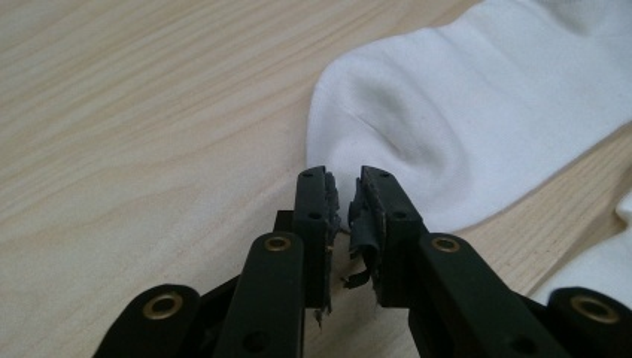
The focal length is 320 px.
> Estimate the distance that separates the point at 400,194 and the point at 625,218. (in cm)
9.8
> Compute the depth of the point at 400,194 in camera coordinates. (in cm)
8.2
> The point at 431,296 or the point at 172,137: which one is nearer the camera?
point at 431,296
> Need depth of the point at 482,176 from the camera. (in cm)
12.2
